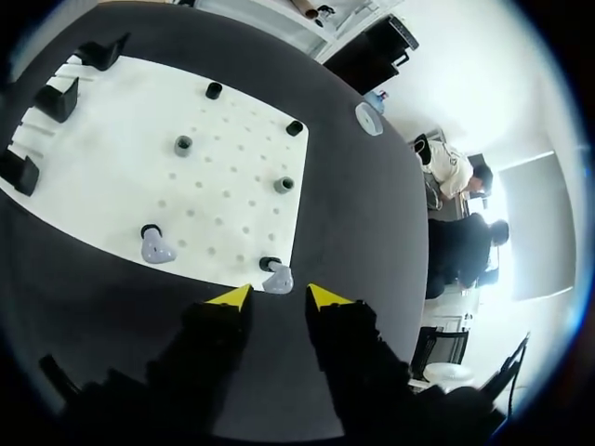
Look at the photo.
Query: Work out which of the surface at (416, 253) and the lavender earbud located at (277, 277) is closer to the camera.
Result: The closer one is the lavender earbud located at (277, 277).
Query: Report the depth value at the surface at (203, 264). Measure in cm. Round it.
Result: The camera is 11 cm from the surface at (203, 264).
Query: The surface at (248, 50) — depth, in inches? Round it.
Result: I'd say 7 in.
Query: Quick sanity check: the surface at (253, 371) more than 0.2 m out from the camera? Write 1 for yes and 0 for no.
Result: 0
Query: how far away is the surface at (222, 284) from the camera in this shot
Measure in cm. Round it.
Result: I'd say 12 cm.
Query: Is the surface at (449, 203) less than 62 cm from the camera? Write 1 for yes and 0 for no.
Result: 0
